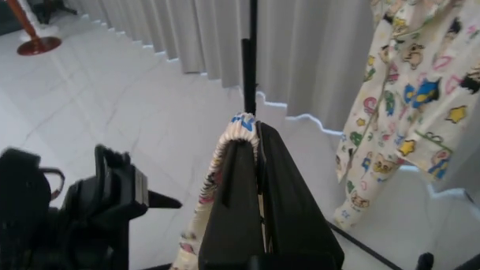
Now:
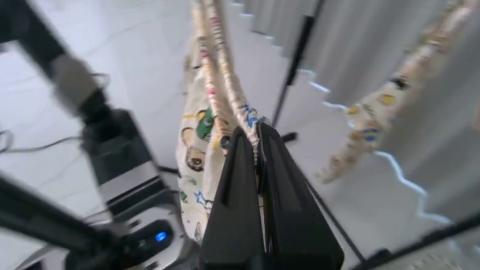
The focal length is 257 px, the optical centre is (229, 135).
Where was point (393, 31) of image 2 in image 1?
[327, 27]
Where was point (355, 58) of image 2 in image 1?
[300, 65]
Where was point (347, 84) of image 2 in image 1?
[302, 92]
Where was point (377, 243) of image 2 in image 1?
[413, 250]
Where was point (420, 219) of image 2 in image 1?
[437, 201]
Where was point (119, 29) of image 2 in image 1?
[37, 122]
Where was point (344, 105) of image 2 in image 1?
[307, 114]
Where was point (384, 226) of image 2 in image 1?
[409, 227]
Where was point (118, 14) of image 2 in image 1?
[32, 106]
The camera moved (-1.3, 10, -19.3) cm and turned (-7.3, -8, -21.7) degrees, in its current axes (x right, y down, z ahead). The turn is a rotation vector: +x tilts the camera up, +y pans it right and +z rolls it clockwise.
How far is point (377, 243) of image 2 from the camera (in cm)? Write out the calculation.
Same point in image 1: (413, 250)
Lens distortion: too large to triangulate
Depth by eye ≈ 114.2 cm
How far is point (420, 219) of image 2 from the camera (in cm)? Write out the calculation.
Same point in image 1: (437, 201)
Lens distortion: too large to triangulate
Depth by eye ≈ 122.1 cm
